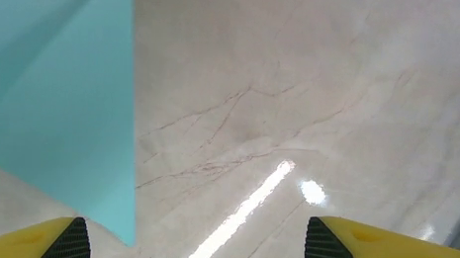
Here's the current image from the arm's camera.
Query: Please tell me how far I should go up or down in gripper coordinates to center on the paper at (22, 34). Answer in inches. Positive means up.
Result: 0.9
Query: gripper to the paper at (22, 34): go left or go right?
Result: left
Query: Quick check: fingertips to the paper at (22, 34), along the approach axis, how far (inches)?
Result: 3.3
